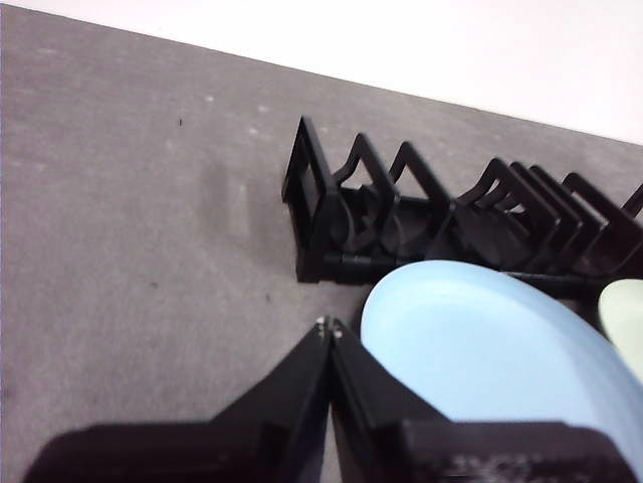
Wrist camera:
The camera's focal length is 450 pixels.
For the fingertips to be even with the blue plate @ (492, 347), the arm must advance 17.2 cm.
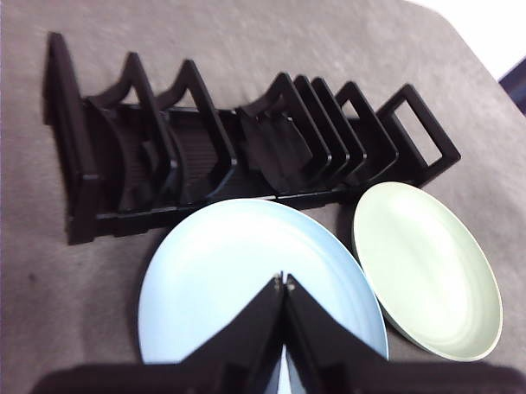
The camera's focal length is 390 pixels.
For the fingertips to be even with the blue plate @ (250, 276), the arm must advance 17.1 cm.
